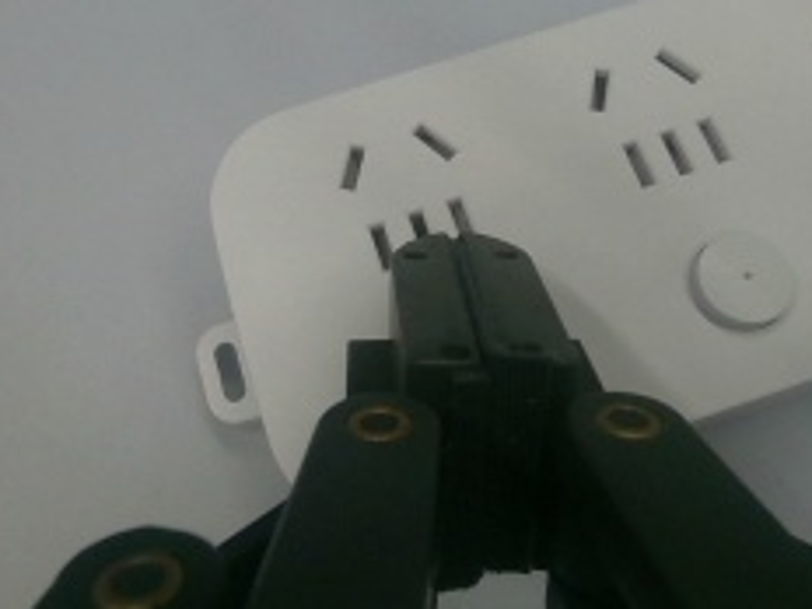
Prompt: If the robot must leave behind whichever item appears nearer the bottom of the photo, which of the power strip or the round button at column 743, row 285 does it take?
Response: the power strip

Prompt: With a dark bar growing down from the image's top, would the round button at column 743, row 285 stay uncovered longer than the power strip?
Response: yes

